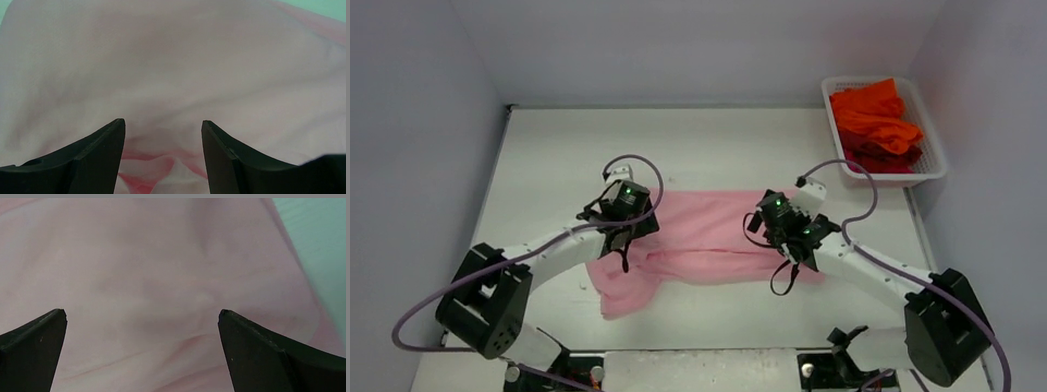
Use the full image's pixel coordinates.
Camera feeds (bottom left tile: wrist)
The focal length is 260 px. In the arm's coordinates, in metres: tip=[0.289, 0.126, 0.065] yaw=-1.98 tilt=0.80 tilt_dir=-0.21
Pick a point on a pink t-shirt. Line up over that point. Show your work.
Pink t-shirt: at (129, 254)
Going straight down, the gripper lands at: (158, 299)
Offset right in the image ≈ -0.023 m
Offset up in the image ≈ 0.037 m
Image right, in the arm's axes = (cos(yaw), sin(yaw)) = (cos(-1.98), sin(-1.98)) = (-0.398, -0.917)
Image up, in the arm's axes = (-sin(yaw), cos(yaw)) = (0.917, -0.398)
Move = offset right · image right + offset up · image up = -0.023 · (-0.398, -0.917) + 0.037 · (0.917, -0.398) = (0.043, 0.006) m
New position = tip + move = (0.289, 0.126) + (0.043, 0.006) = (0.332, 0.132) m
Distance to move = √(0.043² + 0.006²) = 0.043 m
Lined up to begin with (within 0.02 m)? 0.043 ≥ 0.02, so no
